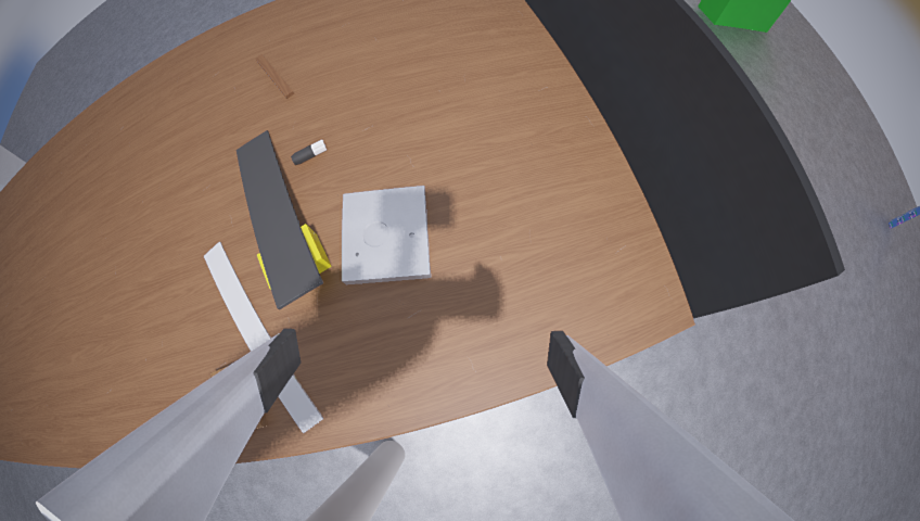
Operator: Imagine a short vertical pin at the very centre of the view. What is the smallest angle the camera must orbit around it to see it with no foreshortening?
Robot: 74°.
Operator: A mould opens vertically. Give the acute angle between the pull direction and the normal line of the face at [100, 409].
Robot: 0°.
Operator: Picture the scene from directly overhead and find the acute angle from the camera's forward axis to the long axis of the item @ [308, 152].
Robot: 61°.
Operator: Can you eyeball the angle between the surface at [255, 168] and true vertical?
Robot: 80°.
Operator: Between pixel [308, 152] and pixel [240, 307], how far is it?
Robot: 19.1 centimeters.
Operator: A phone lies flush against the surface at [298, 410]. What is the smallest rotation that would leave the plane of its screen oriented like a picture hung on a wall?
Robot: 90°.
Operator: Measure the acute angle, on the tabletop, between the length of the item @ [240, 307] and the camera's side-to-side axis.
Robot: 51°.
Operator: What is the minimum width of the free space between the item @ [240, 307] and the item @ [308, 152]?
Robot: 12.8 centimeters.
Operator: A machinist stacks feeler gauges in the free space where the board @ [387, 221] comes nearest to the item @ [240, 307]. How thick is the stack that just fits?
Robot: 10.0 centimeters.
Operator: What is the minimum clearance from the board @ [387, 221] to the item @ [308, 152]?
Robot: 7.3 centimeters.
